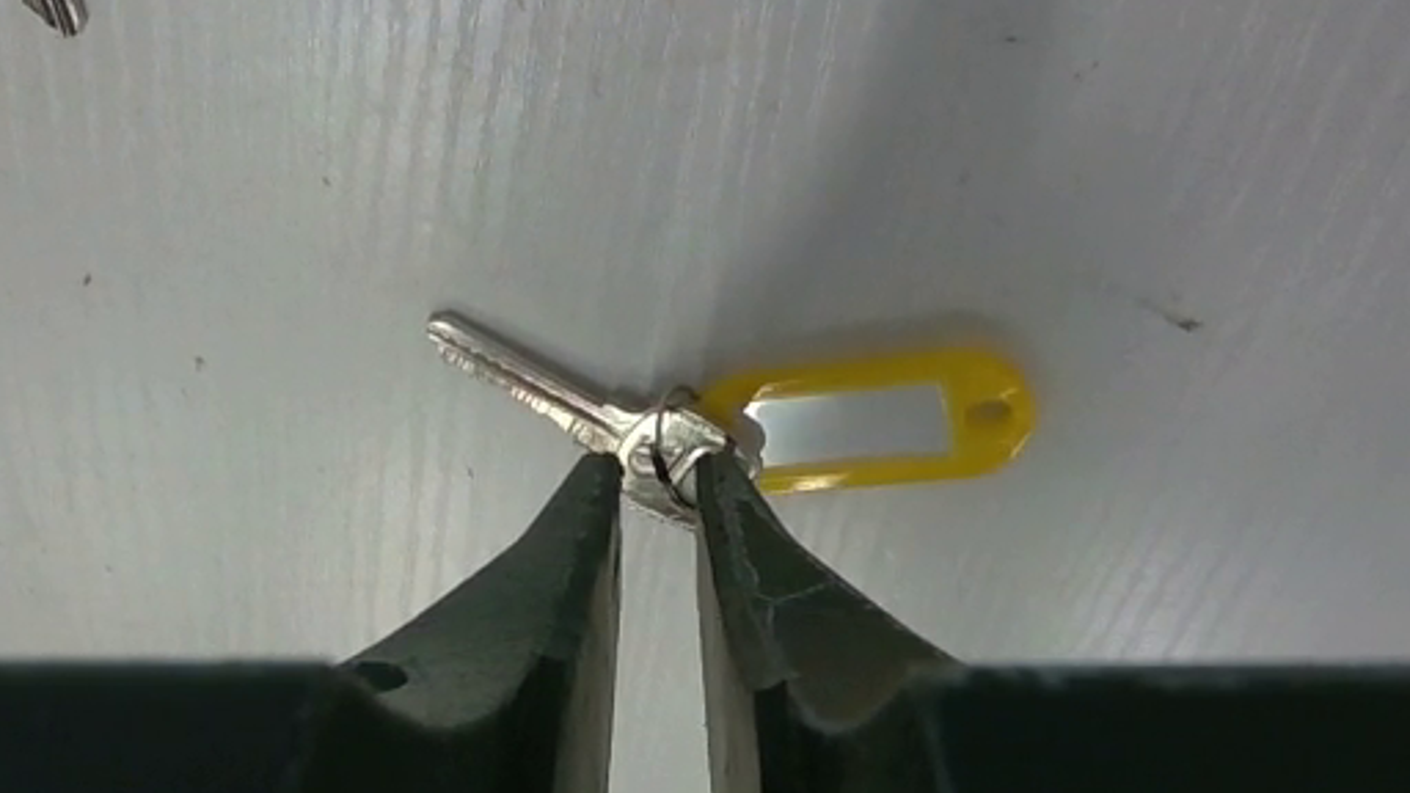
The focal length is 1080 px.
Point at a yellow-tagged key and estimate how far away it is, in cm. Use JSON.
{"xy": [943, 414], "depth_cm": 15.0}
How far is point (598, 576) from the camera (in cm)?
10.2
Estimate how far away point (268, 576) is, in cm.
19.4
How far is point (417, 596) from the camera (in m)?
0.190
